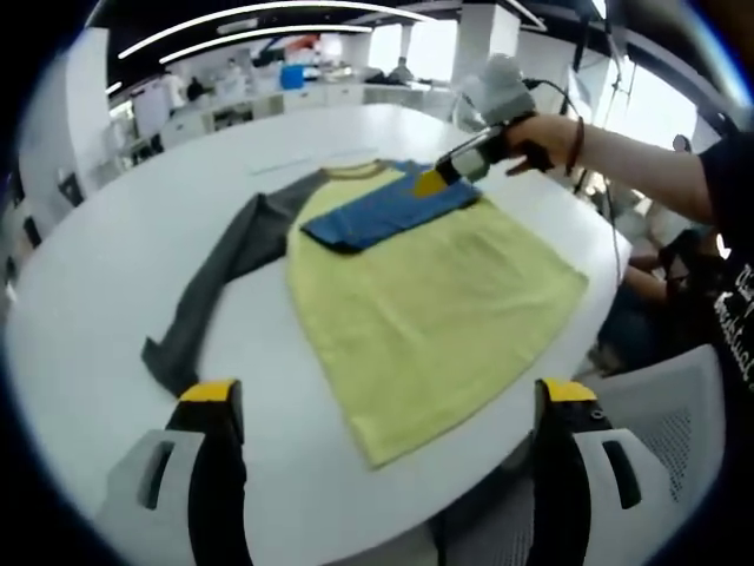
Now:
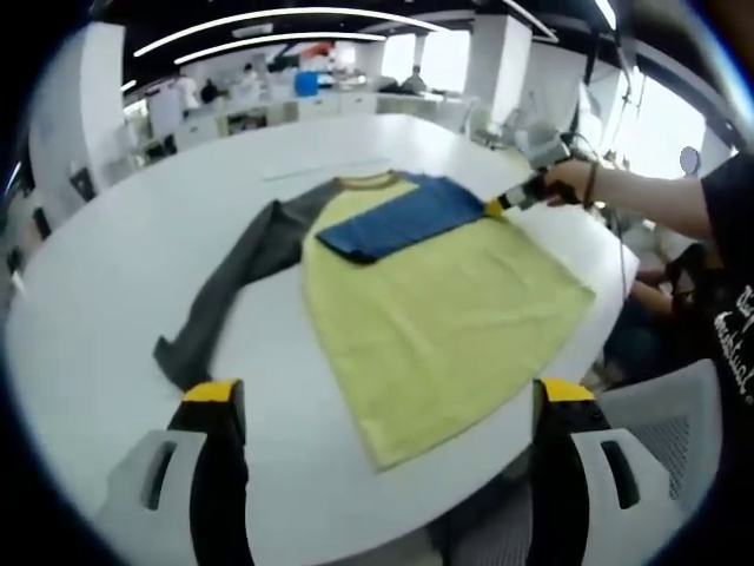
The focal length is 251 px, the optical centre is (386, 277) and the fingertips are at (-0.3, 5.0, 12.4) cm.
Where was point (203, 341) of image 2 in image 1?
[189, 340]
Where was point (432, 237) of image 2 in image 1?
[420, 225]
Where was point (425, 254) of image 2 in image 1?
[413, 242]
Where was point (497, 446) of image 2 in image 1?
[494, 437]
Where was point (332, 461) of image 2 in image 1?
[325, 460]
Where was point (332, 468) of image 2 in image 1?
[326, 467]
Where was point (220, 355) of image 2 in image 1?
[207, 354]
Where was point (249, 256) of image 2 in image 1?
[233, 251]
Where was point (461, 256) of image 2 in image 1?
[450, 244]
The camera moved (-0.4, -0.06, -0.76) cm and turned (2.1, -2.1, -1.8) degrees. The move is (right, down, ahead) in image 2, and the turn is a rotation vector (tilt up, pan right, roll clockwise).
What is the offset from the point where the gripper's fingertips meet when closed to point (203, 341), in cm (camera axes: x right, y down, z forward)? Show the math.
In image 1: (189, 340)
Lens distortion: too large to triangulate
Depth by eye ≈ 19.0 cm
Right of the camera ≈ -17.8 cm
Down from the camera ≈ 6.2 cm
Offset = (right, down, depth) - fingertips = (-17.8, 6.2, 19.0) - (-0.3, 5.0, 12.4) = (-17.5, 1.2, 6.6) cm
Would the fingertips close on that exact spot? no
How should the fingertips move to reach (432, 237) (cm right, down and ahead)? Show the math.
In image 1: (420, 225)
Lens distortion: small
With the camera's turn undone = (420, 225) rotated by (-2.1, 2.1, 1.8) degrees = (431, 235)
Parallax in y = 235 - 237 = -2 px, too small to triangulate
Depth by eye ≈ 33.8 cm
Right of the camera ≈ 6.3 cm
Down from the camera ≈ -5.5 cm
Offset = (right, down, depth) - fingertips = (6.3, -5.5, 33.8) - (-0.3, 5.0, 12.4) = (6.6, -10.5, 21.4) cm
Would the fingertips close on that exact spot? no
